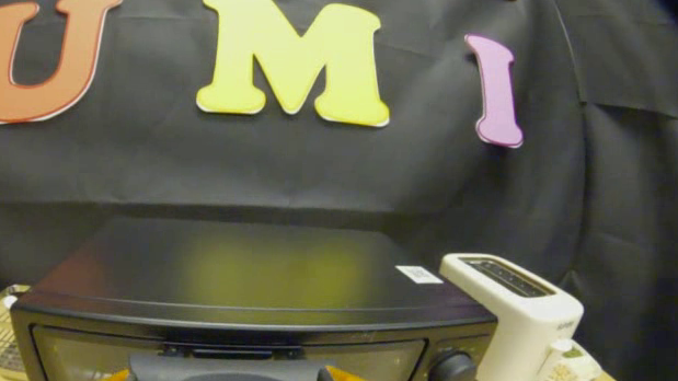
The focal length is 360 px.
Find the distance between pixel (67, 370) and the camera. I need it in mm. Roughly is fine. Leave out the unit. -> 147
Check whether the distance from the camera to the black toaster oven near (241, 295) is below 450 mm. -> yes
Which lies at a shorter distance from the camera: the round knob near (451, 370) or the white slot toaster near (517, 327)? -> round knob
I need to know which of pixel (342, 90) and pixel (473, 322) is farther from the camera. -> pixel (342, 90)
